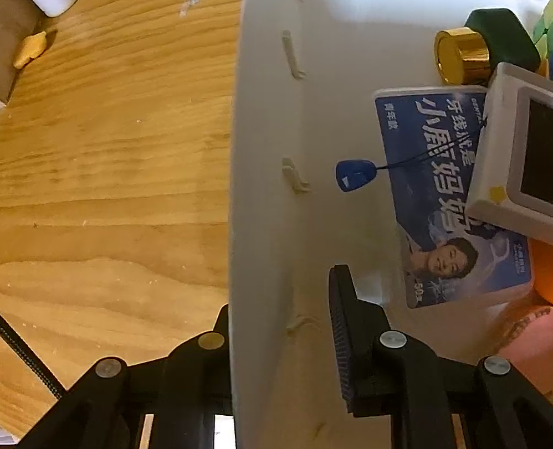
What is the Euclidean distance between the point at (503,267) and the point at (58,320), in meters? Straight line: 0.332 m.
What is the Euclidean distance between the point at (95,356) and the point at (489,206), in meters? Straight line: 0.290 m.
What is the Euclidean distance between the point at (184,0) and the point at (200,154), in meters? Straight line: 0.176 m.
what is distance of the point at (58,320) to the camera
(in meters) Close to 0.246 m.
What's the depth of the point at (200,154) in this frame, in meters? Close to 0.246 m.
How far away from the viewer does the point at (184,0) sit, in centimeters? It's roughly 27.7 cm from the lens.
